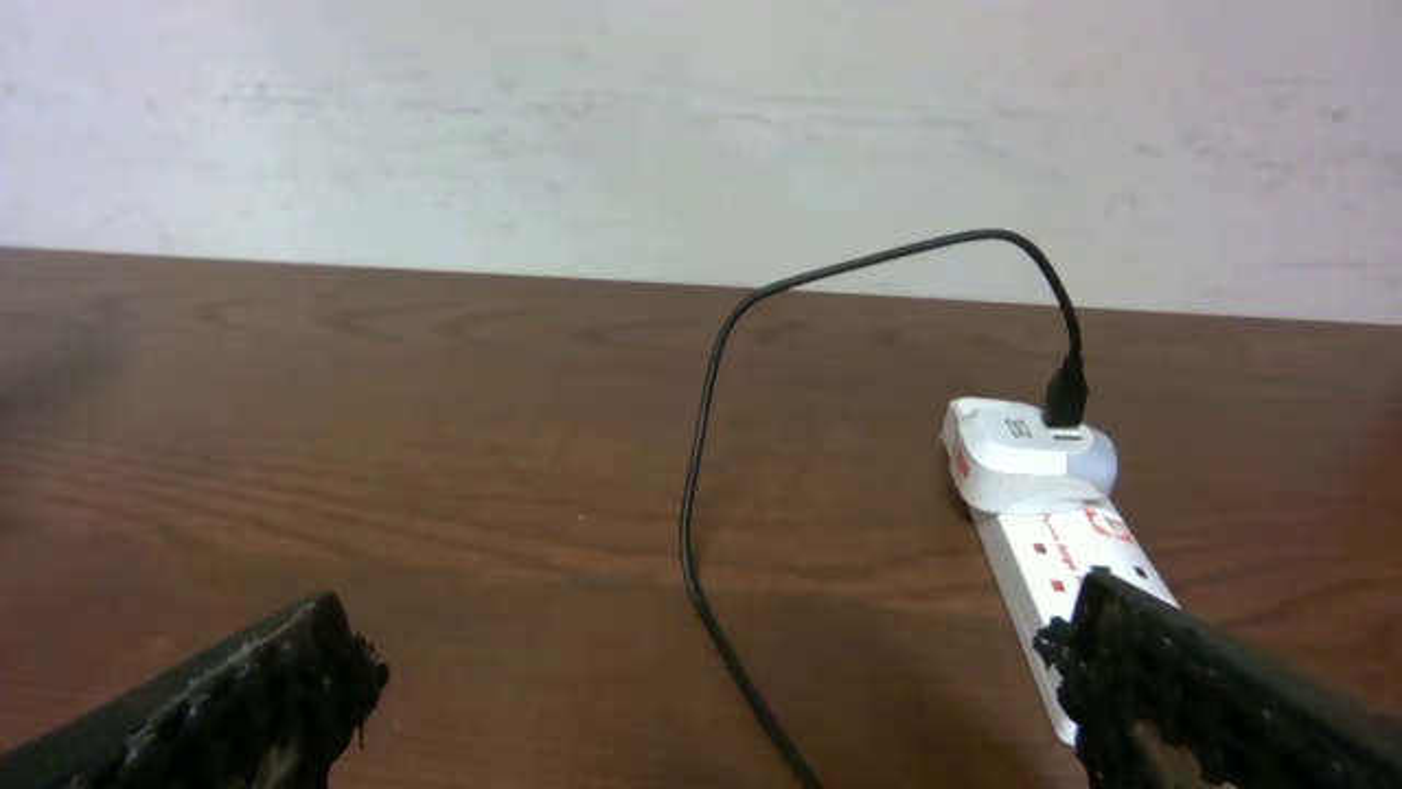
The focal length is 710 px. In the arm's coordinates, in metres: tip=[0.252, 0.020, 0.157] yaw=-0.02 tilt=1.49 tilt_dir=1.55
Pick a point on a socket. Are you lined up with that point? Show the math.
Socket: pixel (1052, 557)
Spot straight below the gripper: below the picture
Gap right in the picture: about 0.155 m
Gap up in the picture: about 0.169 m
Picture right, in the arm's axes = (cos(yaw), sin(yaw)) = (cos(-0.02), sin(-0.02)) = (1.000, -0.020)
Picture up, in the arm's axes = (-sin(yaw), cos(yaw)) = (0.020, 1.000)
Move = gap right * picture right + gap up * picture up = 0.155 * (1.000, -0.020) + 0.169 * (0.020, 1.000) = (0.158, 0.166) m
Target = tip + move = (0.252, 0.020) + (0.158, 0.166) = (0.410, 0.186) m
Length of the move = sqrt(0.158^2 + 0.166^2) = 0.229 m
Lined up (within 0.02 m)? 0.229 >= 0.02, so no
